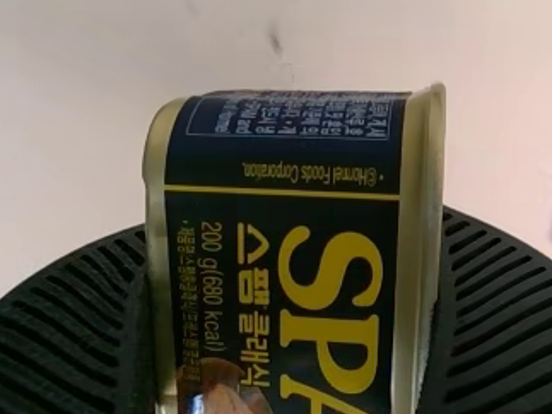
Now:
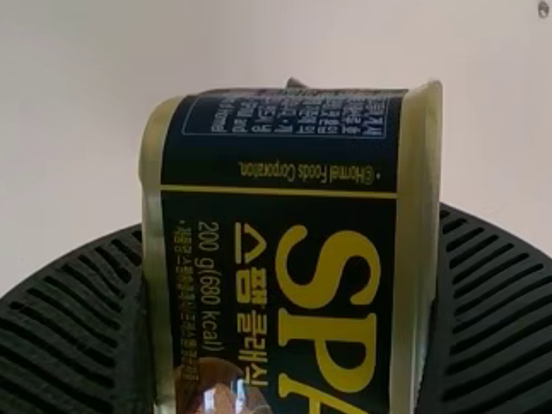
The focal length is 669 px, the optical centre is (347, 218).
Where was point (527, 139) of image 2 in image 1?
out of view
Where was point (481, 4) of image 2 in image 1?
out of view
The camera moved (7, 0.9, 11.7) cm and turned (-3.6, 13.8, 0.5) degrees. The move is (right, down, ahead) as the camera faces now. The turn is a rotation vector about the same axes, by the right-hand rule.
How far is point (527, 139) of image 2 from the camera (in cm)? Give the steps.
Match in image 1: out of view, so can't triangulate
Depth ≈ 57.1 cm
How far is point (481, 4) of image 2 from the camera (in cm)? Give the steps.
Match in image 1: out of view, so can't triangulate
Depth ≈ 50.3 cm
